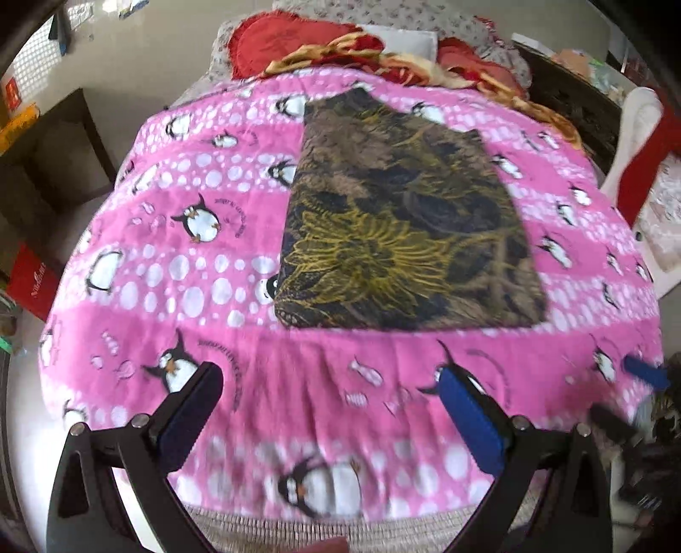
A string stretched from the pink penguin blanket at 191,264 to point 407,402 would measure 190 mm.
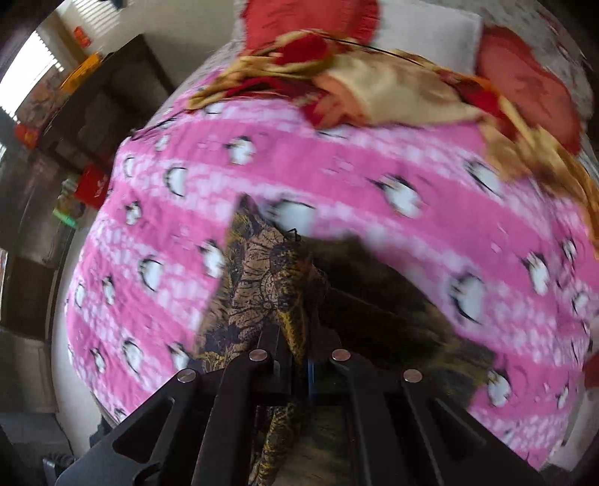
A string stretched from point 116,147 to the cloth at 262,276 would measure 2395 mm.
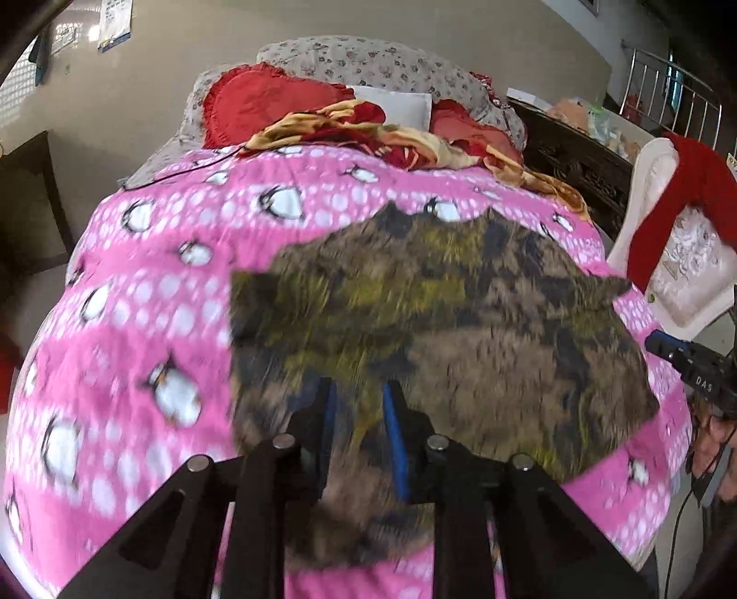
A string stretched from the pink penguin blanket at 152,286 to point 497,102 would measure 1318 mm.
